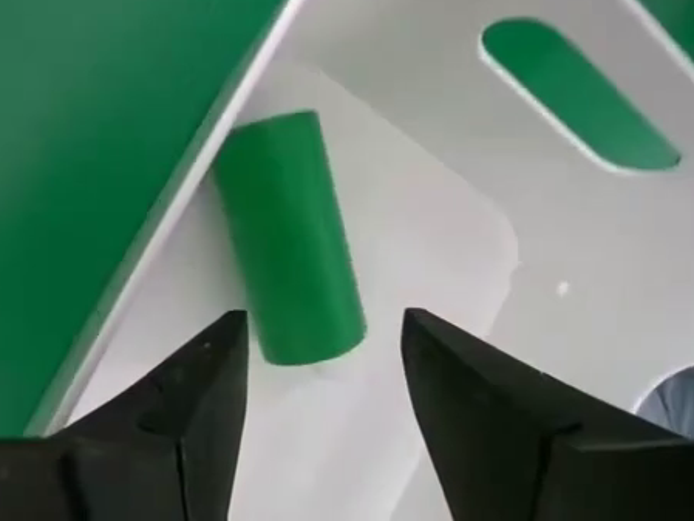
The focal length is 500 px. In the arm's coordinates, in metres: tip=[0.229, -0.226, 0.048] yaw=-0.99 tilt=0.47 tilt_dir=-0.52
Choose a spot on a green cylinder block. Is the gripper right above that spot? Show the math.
Green cylinder block: pixel (291, 235)
Spot straight below the gripper: (265, 303)
Error right in the picture ~ 0.006 m
Error up in the picture ~ 0.019 m
Picture right, in the arm's axes = (cos(yaw), sin(yaw)) = (cos(-0.99), sin(-0.99)) = (0.549, -0.836)
Picture up, in the arm's axes = (-sin(yaw), cos(yaw)) = (0.836, 0.549)
Move = error right * picture right + error up * picture up = 0.006 * (0.549, -0.836) + 0.019 * (0.836, 0.549) = (0.019, 0.005) m
New position = tip + move = (0.229, -0.226) + (0.019, 0.005) = (0.248, -0.221) m
Length of the move = sqrt(0.019**2 + 0.005**2) = 0.01965 m
Lined up (within 0.02 m)? 0.01965 < 0.02, so yes
